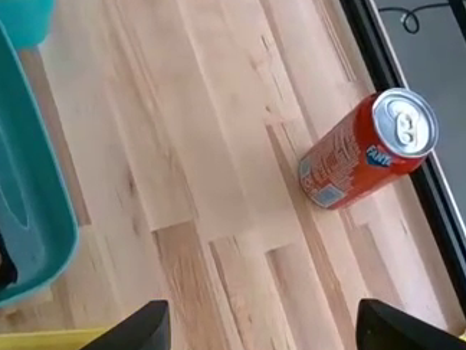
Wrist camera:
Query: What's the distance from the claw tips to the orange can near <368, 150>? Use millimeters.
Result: 261
